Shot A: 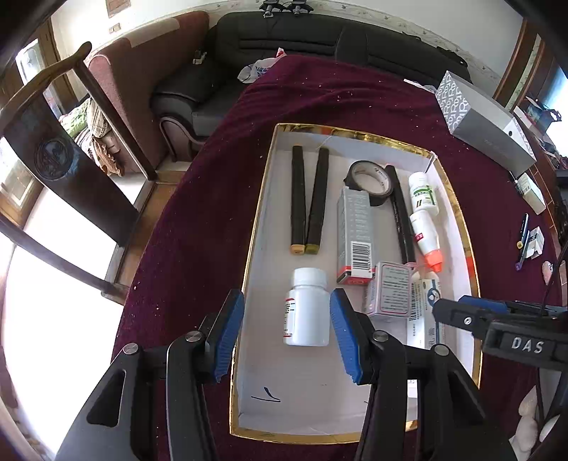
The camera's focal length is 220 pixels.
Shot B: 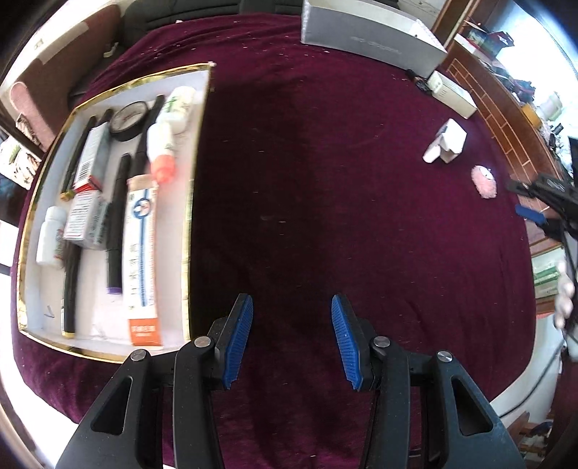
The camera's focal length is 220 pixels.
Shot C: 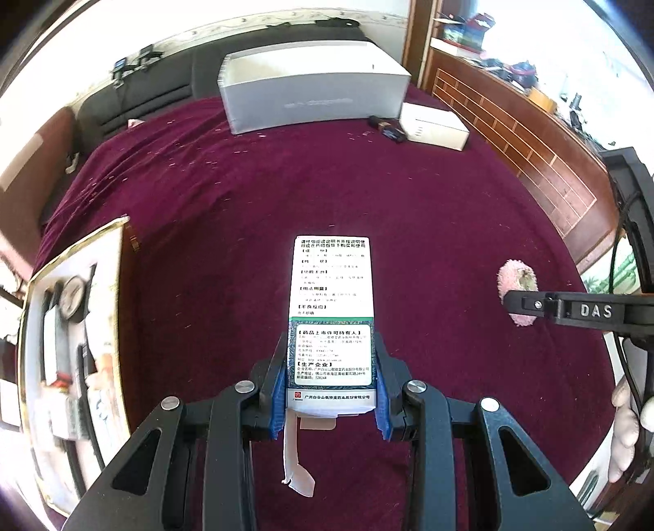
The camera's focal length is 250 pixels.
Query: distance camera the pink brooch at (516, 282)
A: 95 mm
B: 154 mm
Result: B: 154 mm
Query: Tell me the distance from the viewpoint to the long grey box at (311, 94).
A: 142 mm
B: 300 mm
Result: B: 300 mm
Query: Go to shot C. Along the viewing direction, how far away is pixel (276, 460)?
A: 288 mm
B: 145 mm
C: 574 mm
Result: B: 145 mm
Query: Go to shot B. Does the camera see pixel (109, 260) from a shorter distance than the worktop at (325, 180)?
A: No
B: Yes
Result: B: Yes
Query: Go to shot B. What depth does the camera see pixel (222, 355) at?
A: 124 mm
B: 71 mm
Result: B: 71 mm
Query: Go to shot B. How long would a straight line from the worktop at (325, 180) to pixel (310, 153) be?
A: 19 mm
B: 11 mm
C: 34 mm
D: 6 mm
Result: C: 34 mm
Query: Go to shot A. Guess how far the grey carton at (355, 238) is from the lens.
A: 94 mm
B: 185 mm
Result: B: 185 mm
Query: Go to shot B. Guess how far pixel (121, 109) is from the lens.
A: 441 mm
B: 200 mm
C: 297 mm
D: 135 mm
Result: B: 200 mm
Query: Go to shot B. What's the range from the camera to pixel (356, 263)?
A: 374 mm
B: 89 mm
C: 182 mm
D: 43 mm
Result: C: 182 mm
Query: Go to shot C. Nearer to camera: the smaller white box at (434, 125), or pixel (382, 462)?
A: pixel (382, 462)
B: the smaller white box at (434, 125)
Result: A: pixel (382, 462)
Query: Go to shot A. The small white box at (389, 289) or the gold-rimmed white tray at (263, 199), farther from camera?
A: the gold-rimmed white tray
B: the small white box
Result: A: the gold-rimmed white tray
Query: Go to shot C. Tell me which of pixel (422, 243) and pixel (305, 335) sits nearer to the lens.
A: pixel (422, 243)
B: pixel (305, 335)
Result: B: pixel (305, 335)
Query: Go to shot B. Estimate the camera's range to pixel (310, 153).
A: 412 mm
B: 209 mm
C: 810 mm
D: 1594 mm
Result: B: 209 mm
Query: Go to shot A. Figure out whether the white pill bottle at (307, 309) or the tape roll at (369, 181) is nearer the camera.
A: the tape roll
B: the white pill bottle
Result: B: the white pill bottle
